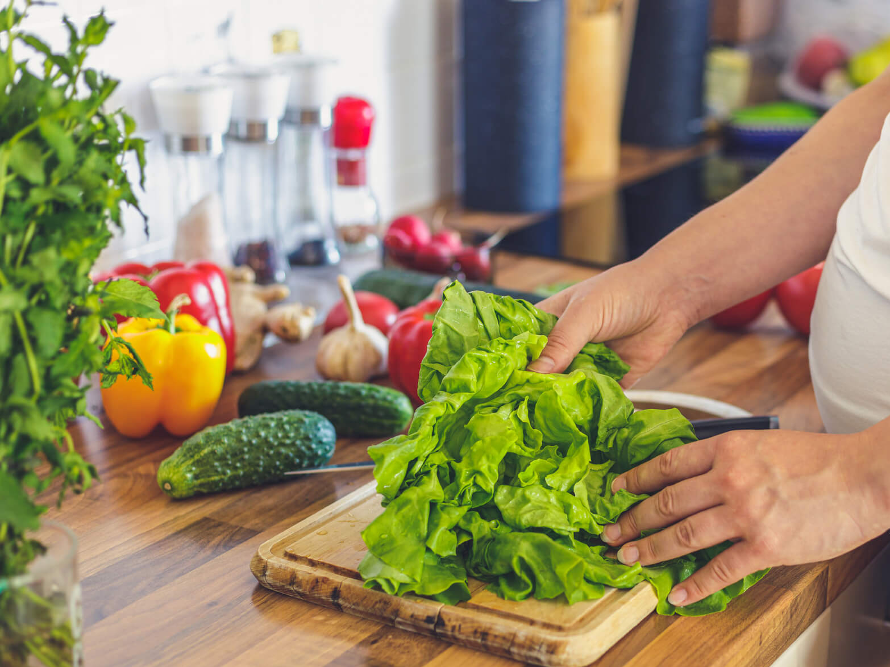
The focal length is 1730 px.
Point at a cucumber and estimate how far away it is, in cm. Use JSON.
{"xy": [422, 287], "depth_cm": 136.7}
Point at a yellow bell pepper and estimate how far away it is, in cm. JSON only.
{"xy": [170, 374], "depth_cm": 114.1}
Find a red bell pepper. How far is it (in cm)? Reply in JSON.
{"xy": [191, 286], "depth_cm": 121.2}
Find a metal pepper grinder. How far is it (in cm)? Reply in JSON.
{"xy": [254, 167], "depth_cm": 149.7}
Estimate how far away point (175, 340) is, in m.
1.15
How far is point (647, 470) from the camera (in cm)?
98.4
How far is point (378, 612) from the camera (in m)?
0.96
